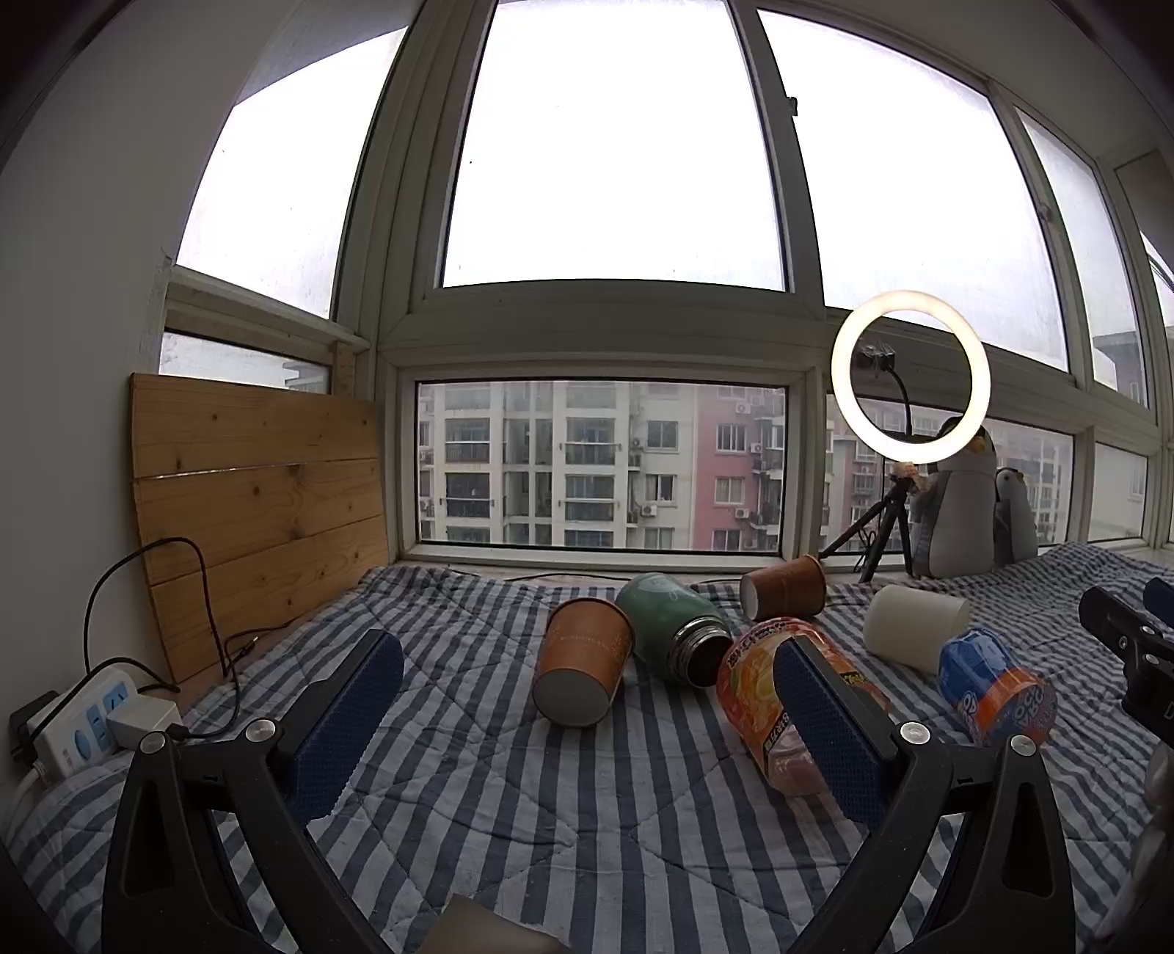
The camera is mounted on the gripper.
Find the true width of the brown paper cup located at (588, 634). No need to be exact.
The width across the brown paper cup located at (588, 634) works out to 6 centimeters.
